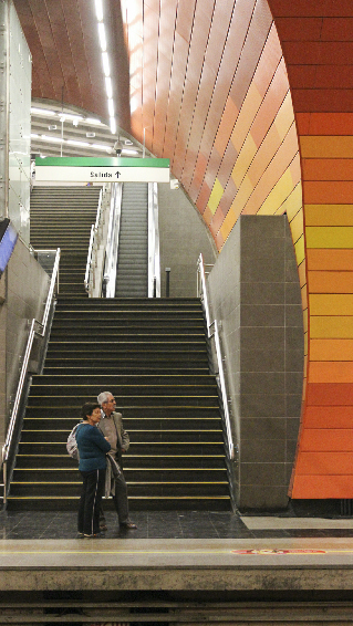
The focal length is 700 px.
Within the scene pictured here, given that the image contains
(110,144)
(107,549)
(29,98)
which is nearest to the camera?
(107,549)

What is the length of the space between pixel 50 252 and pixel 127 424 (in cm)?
398

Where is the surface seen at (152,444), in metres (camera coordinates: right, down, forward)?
(-0.28, 1.50, 8.04)

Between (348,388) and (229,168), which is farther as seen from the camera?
(229,168)

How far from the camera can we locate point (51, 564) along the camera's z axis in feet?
15.6

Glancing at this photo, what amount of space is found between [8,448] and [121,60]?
25.6ft

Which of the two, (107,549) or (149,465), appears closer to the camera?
(107,549)

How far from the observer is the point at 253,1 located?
6592 millimetres

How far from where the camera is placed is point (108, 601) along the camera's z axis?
483cm

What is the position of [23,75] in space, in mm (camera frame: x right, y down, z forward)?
(-2107, -3275, 9650)

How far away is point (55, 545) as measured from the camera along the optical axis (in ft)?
18.0

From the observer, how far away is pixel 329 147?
22.0 feet

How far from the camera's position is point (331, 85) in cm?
630

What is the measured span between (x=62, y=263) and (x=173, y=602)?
960cm

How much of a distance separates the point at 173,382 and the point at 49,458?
7.04 ft

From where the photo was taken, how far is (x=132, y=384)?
9.26 meters

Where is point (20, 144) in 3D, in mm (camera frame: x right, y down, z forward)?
(-2064, -2232, 9258)

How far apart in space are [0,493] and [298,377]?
10.9 ft

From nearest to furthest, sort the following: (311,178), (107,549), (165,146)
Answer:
1. (107,549)
2. (311,178)
3. (165,146)

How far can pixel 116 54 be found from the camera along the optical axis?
1226 cm

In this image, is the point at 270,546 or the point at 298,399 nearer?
the point at 270,546

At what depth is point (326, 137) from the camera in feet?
21.9

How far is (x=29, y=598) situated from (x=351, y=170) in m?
4.76
